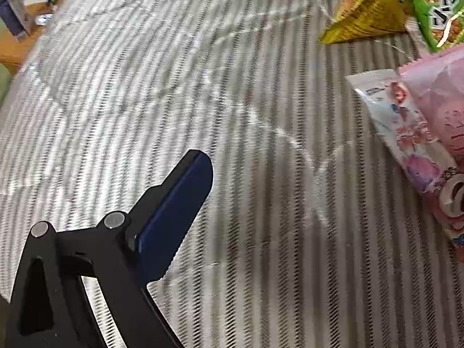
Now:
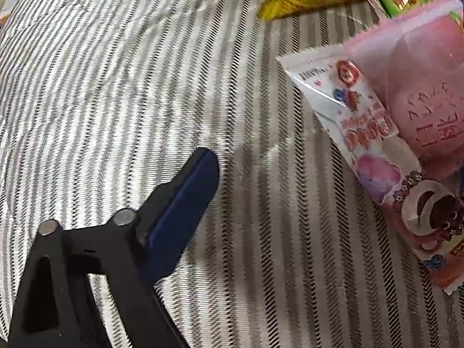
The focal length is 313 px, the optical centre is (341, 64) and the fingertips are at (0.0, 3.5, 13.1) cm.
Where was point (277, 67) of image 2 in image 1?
[340, 83]
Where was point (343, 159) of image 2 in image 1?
[394, 157]
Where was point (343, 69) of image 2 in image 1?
[395, 89]
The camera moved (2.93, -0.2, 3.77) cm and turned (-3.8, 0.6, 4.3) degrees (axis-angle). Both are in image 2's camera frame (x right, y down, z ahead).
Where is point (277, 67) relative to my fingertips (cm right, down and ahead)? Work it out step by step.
In image 1: (340, 83)
Lens distortion: small
With the camera's turn undone = (340, 83) rotated by (3.8, -0.6, -4.3) degrees = (337, 62)
Shift in x = 337 - 277 = 60 px
Pixels from centre = 337 - 341 = -4 px
Depth = (focal length · move right - pixels from centre · move ahead) / shift = (313 · 2.93 - (-4) · 3.77) / 60 = (917.09 - (-15.08)) / 60 = 932.17 / 60 = 15.5 cm
Right of the camera = (x - centre x) · depth / focal length = (277 - 341) · 15.5 / 313 = -3.2 cm
Down from the camera = (y - centre y) · depth / focal length = (67 - 64) · 15.5 / 313 = 0.1 cm
Offset = (right, down, depth) - fingertips = (-3.2, 0.1, 15.5) - (0.0, 3.5, 13.1) = (-3.2, -3.4, 2.4) cm
Would closing now pinch that exact spot? no
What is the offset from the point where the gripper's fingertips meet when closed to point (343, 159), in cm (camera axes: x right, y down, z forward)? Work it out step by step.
In image 1: (394, 157)
Lens distortion: small
With the camera's turn undone = (394, 157) rotated by (3.8, -0.6, -4.3) degrees = (396, 131)
Shift in x = 396 - 343 = 53 px
Pixels from centre = 396 - 341 = 55 px
Depth = (focal length · move right - pixels from centre · move ahead) / shift = (313 · 2.93 - 55 · 3.77) / 53 = (917.09 - 207.35) / 53 = 709.74 / 53 = 13.4 cm
Right of the camera = (x - centre x) · depth / focal length = (343 - 341) · 13.4 / 313 = 0.1 cm
Down from the camera = (y - centre y) · depth / focal length = (159 - 64) · 13.4 / 313 = 4.1 cm
Offset = (right, down, depth) - fingertips = (0.1, 4.1, 13.4) - (0.0, 3.5, 13.1) = (0.1, 0.6, 0.3) cm
Would closing now pinch that exact spot? yes
